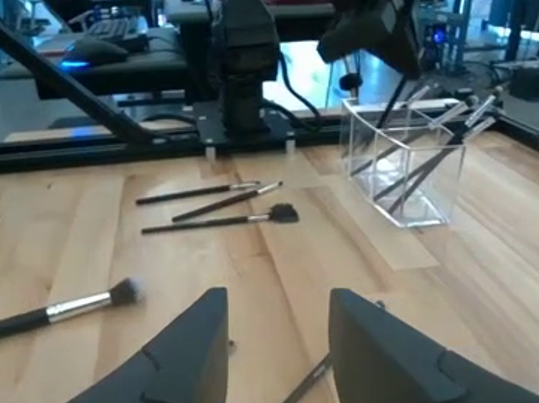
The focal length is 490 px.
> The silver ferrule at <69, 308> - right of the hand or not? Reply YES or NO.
NO
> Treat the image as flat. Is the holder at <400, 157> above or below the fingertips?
above
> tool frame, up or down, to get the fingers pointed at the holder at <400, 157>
down
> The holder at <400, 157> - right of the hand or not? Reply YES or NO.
YES
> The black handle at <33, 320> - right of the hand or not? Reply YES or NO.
NO
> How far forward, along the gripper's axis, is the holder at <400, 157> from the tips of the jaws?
34.6 centimetres
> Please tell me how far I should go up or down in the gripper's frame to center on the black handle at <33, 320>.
down: 12.8 centimetres
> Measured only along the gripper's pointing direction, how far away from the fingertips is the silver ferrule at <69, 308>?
21.7 centimetres
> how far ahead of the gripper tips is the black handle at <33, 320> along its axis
20.4 centimetres
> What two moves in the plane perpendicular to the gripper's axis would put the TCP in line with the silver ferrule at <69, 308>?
left: 13.3 centimetres; down: 12.5 centimetres
